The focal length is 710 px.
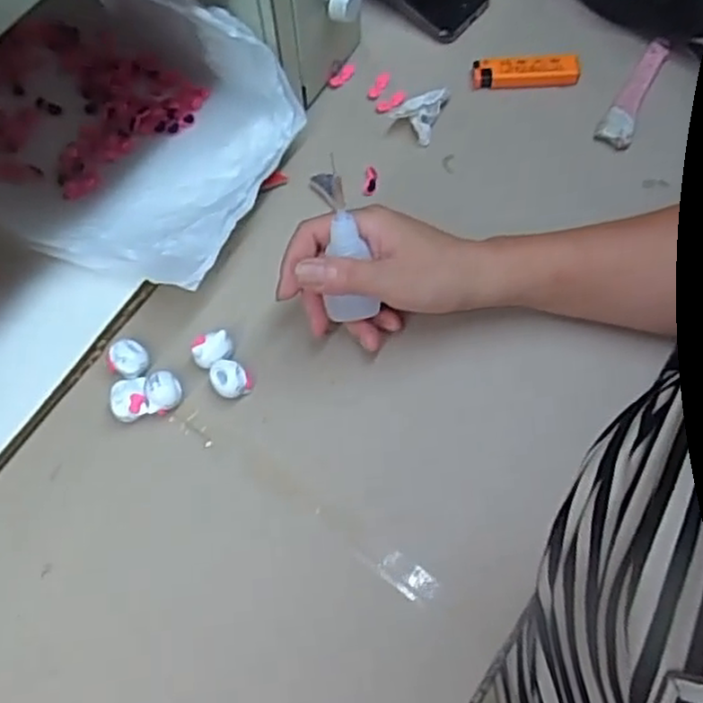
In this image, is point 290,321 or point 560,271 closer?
point 560,271

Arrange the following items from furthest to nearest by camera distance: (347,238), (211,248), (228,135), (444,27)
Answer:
(444,27) > (228,135) > (211,248) > (347,238)

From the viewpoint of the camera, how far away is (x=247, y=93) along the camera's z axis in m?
0.52

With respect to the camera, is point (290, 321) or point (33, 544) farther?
point (290, 321)

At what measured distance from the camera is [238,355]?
1.555ft

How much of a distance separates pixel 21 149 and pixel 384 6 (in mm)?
311

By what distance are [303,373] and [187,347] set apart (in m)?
0.08

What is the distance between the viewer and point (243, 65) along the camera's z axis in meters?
0.51

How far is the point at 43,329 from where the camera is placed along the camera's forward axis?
1.528 ft

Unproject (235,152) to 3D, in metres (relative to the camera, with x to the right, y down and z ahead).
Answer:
(-0.085, -0.146, 0.522)

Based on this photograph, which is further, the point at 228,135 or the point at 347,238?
the point at 228,135

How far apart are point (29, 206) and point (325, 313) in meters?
0.23

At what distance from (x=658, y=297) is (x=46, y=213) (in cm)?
41.3

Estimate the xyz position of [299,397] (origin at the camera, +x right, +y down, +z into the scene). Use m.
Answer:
(-0.034, 0.030, 0.464)

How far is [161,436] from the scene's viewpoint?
453 millimetres

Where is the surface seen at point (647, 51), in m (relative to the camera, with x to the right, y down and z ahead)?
(0.239, -0.241, 0.574)

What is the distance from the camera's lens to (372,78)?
1.890ft

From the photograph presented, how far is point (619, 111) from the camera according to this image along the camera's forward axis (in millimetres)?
543

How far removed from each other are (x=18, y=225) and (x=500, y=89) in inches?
14.74

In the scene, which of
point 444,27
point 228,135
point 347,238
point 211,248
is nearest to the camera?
point 347,238

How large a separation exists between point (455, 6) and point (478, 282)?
30.0 centimetres

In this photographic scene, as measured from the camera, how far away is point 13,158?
20.82 inches

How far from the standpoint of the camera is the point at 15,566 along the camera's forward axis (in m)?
0.42
